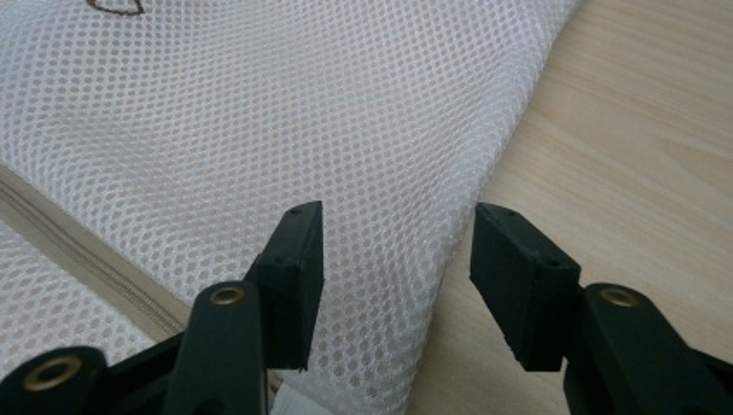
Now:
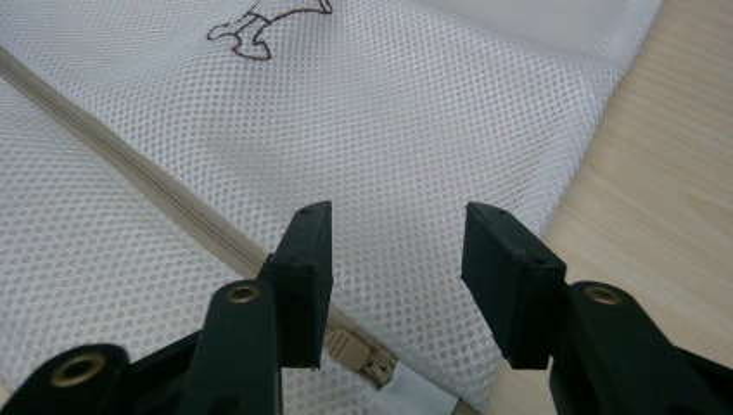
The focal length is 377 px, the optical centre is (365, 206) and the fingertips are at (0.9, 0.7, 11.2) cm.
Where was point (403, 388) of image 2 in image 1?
out of view
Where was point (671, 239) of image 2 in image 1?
[643, 195]
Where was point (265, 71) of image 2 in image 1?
[135, 28]
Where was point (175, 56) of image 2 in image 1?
[17, 16]
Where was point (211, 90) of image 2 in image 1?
[59, 54]
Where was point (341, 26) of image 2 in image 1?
out of view
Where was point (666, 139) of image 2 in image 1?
[633, 74]
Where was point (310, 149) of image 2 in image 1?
[201, 125]
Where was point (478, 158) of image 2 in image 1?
[401, 114]
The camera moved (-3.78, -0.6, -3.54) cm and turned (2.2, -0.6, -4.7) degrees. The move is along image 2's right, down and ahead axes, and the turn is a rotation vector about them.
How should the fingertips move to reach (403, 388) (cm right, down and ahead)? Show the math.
Match in image 1: out of view, so can't triangulate
Estimated depth ≈ 13.7 cm
Right of the camera = (x - centre x) × depth / focal length = (403 - 365) × 13.7 / 377 = 1.4 cm
Down from the camera = (y - centre y) × depth / focal length = (388 - 206) × 13.7 / 377 = 6.6 cm
From the fingertips = (right, down, depth) - fingertips = (1.4, 6.6, 13.7) - (0.9, 0.7, 11.2) = (0.5, 5.9, 2.5) cm
Between the fingers? no
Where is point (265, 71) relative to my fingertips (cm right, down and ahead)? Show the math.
Match in image 1: (135, 28)
Lens distortion: small
Corrected for the turn = (135, 28) rotated by (-2.2, 0.6, 4.7) degrees = (159, 29)
Disparity in x = 159 - 265 = -106 px
Pixels from centre = 159 - 365 = -206 px
Depth = (focal length × move right - pixels from centre × move ahead) / disparity = (377 × (-3.78) - (-206) × (-3.54)) / (-106) = (-1425.06 - 729.24) / (-106) = -2154.3 / (-106) = 20.3 cm
Right of the camera = (x - centre x) × depth / focal length = (265 - 365) × 20.3 / 377 = -5.4 cm
Down from the camera = (y - centre y) × depth / focal length = (71 - 206) × 20.3 / 377 = -7.3 cm
From the fingertips = (right, down, depth) - fingertips = (-5.4, -7.3, 20.3) - (0.9, 0.7, 11.2) = (-6.3, -8.0, 9.1) cm
Between the fingers? no
